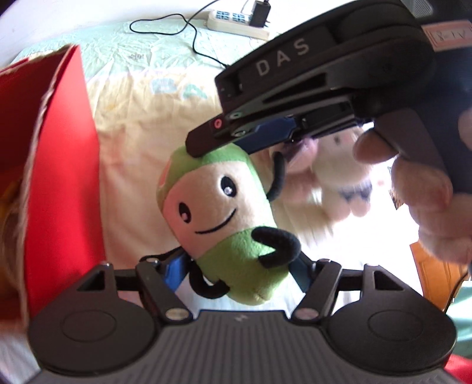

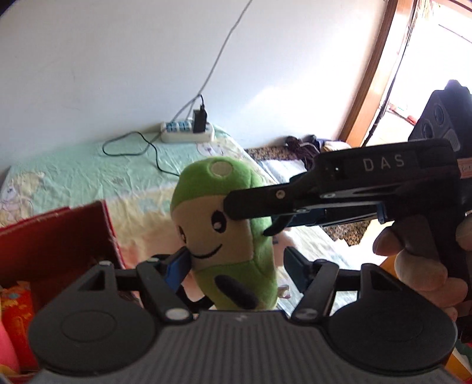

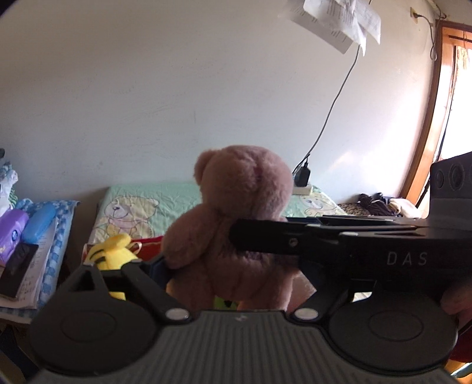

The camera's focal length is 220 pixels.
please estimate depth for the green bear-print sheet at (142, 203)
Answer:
The camera's distance to the green bear-print sheet at (142, 203) comes out to 22.3 inches.
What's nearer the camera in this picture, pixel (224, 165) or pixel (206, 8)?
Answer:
Of pixel (224, 165) and pixel (206, 8), the lower depth value goes to pixel (224, 165).
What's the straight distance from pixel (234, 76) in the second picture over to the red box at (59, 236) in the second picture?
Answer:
Going straight from pixel (234, 76) in the second picture to the red box at (59, 236) in the second picture covers 28.1 inches.
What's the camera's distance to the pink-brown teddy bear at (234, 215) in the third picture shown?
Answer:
The z-distance from the camera to the pink-brown teddy bear at (234, 215) in the third picture shown is 5.3 inches.
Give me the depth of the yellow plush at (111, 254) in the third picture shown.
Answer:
The range from the camera to the yellow plush at (111, 254) in the third picture shown is 7.0 inches.
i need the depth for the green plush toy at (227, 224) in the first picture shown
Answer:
The camera is separated from the green plush toy at (227, 224) in the first picture shown by 4.8 inches.
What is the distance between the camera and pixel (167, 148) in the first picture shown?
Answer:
Measured from the camera, pixel (167, 148) in the first picture shown is 9.4 inches away.
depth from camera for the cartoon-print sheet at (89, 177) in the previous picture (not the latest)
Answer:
From where the picture was taken, the cartoon-print sheet at (89, 177) in the previous picture (not the latest) is about 17.5 inches away.
